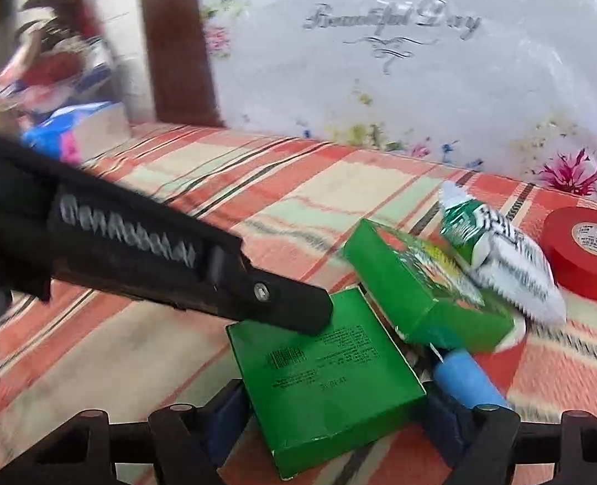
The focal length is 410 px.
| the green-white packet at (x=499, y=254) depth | 15.9 centimetres. |
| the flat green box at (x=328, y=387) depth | 12.0 centimetres. |
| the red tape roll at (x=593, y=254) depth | 18.7 centimetres. |
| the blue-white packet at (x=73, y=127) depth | 44.9 centimetres. |
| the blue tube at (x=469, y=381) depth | 14.1 centimetres. |
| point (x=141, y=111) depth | 63.9 centimetres. |
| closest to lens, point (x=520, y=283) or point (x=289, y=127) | Point (x=520, y=283). |
